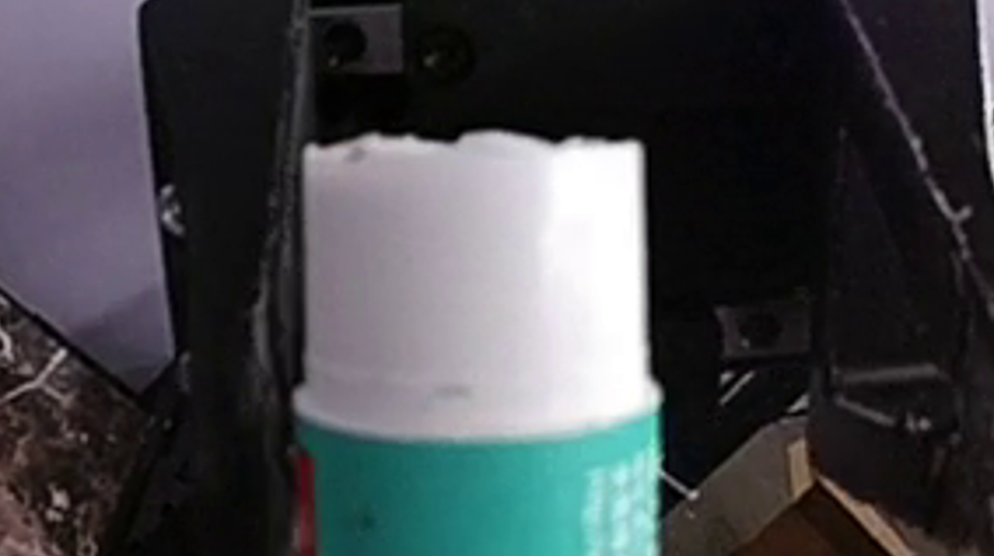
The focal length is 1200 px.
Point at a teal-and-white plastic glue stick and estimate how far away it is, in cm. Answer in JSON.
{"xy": [477, 407], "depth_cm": 6.6}
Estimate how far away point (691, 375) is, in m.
0.16
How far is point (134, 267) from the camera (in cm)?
73.2
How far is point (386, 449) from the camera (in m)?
0.07
